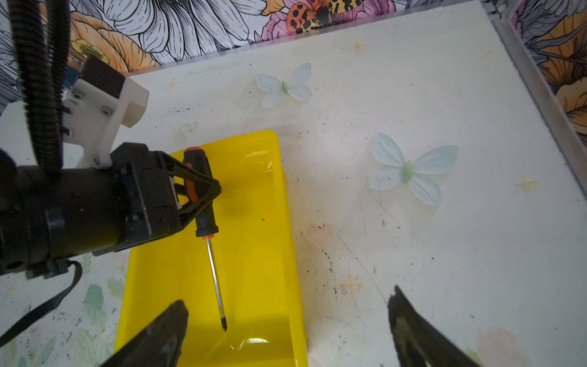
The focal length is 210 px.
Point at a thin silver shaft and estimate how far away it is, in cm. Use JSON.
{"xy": [208, 242], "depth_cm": 23.5}
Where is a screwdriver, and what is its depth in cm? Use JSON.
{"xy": [194, 156], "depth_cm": 22.9}
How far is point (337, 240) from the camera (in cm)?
25.5
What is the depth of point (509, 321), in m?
0.198
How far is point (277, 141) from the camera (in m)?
0.237
